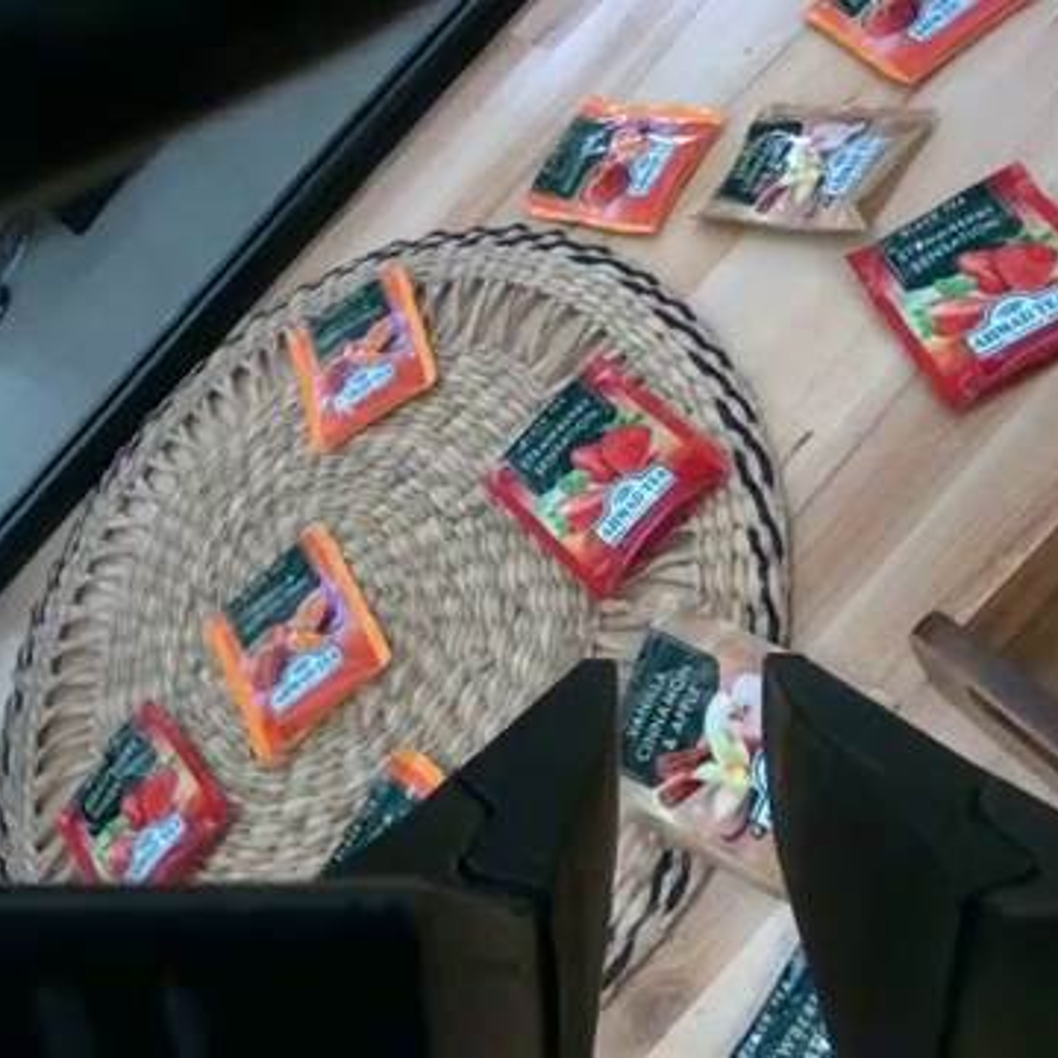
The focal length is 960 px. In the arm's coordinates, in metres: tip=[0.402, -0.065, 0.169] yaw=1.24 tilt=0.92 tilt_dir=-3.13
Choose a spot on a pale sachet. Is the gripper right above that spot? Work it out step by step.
Pale sachet: at (689, 730)
Going straight down, the gripper lands at: (914, 901)
Gap right in the picture ≈ -0.055 m
Gap up in the picture ≈ 0.049 m
Picture right, in the arm's axes = (cos(yaw), sin(yaw)) = (cos(1.24), sin(1.24)) = (0.325, 0.946)
Picture up, in the arm's axes = (-sin(yaw), cos(yaw)) = (-0.946, 0.325)
Move = gap right · picture right + gap up · picture up = -0.055 · (0.325, 0.946) + 0.049 · (-0.946, 0.325) = (-0.064, -0.036) m
Target = tip + move = (0.402, -0.065) + (-0.064, -0.036) = (0.338, -0.101) m
Length of the move = √((-0.064)² + (-0.036)²) = 0.073 m
Lined up (within 0.02 m)? 0.073 ≥ 0.02, so no
